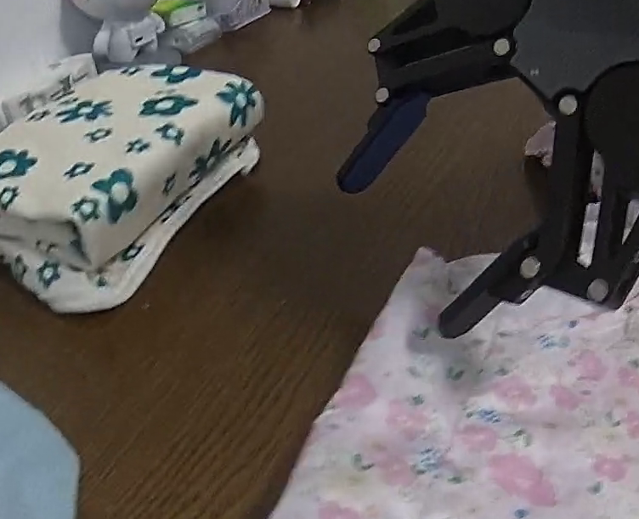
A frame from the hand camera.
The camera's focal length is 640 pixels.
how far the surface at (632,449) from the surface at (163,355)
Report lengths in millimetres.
214
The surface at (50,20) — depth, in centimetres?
50.8
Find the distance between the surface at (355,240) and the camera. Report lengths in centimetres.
34.7
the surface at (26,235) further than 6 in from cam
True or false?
True
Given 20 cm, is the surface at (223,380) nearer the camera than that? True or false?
False
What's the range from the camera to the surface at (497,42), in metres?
0.245
